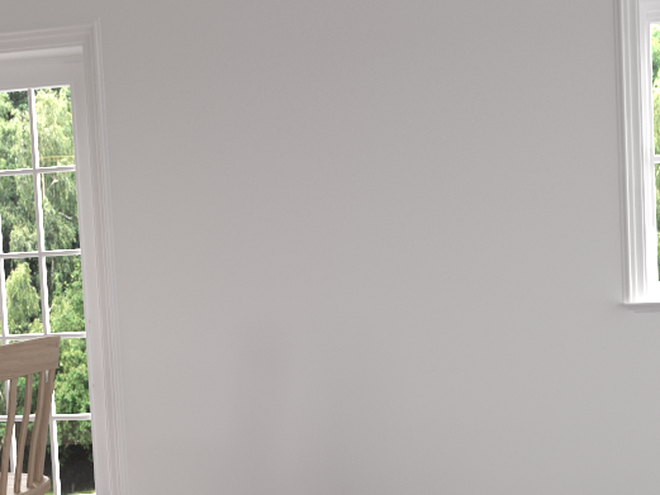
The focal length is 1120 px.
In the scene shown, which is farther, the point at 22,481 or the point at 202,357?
the point at 202,357

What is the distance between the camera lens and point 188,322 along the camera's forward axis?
178 inches

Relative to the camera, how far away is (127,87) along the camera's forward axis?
4554mm

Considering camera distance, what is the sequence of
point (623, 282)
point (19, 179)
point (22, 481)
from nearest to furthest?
point (22, 481) → point (623, 282) → point (19, 179)

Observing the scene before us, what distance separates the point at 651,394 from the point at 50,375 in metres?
2.26

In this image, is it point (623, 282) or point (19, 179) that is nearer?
point (623, 282)

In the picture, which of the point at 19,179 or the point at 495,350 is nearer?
the point at 495,350

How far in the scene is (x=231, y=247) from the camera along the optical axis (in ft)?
14.7

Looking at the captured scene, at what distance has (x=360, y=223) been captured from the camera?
174 inches

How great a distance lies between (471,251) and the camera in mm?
4358

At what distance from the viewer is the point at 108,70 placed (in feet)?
15.0

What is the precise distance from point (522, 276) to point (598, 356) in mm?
413

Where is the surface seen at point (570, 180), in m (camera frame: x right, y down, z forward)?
(0.90, -0.25, 4.30)

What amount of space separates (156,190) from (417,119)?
108cm

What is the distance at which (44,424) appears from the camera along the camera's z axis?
3.30 metres

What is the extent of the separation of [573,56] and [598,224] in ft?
2.07

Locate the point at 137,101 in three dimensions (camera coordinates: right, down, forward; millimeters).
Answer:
(-778, -586, 4549)

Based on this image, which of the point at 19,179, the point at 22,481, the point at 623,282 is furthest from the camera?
the point at 19,179

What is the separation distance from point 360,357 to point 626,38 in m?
1.54

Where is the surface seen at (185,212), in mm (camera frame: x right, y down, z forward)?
(-582, -142, 4519)

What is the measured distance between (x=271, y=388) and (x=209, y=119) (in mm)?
1100

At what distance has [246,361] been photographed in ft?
14.7

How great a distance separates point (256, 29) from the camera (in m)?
4.48
